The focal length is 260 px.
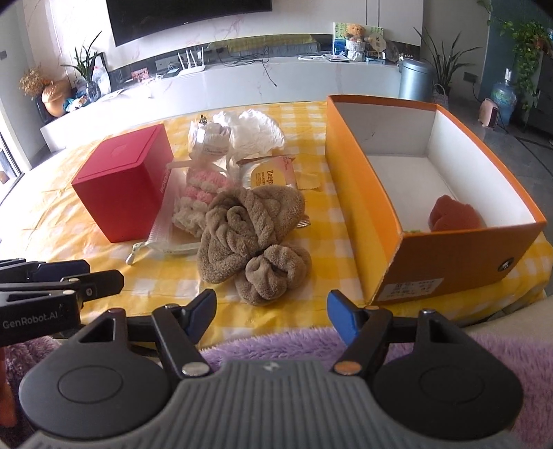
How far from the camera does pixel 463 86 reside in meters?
1.611

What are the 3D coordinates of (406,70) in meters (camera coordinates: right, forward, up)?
(0.892, 1.304, 1.095)

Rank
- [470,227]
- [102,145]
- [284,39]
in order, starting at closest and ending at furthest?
[470,227], [102,145], [284,39]

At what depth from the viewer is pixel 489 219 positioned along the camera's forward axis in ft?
0.891

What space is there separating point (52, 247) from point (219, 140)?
36.9 centimetres

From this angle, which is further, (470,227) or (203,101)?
(203,101)

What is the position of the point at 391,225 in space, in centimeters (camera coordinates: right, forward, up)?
(9.3, 18.9, 0.7)

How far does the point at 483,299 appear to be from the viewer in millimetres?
241

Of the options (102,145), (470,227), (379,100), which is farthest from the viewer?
(379,100)

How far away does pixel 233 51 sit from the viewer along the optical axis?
1.588 m

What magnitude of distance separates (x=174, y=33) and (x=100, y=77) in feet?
2.459

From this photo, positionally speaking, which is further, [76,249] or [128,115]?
[128,115]

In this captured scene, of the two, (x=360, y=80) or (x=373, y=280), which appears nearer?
(x=373, y=280)

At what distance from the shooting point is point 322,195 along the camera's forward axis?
0.373 meters

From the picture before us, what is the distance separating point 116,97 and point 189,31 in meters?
0.756

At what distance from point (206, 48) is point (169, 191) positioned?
184.2 cm

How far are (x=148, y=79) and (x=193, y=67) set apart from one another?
1.244ft

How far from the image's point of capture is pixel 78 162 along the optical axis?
0.555m

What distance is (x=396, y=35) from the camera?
1385 millimetres

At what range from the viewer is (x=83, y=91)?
1538mm

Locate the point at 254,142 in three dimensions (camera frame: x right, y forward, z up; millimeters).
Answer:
(-28, 385, 142)

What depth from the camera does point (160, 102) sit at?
5.362ft

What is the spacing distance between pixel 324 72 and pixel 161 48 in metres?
1.264
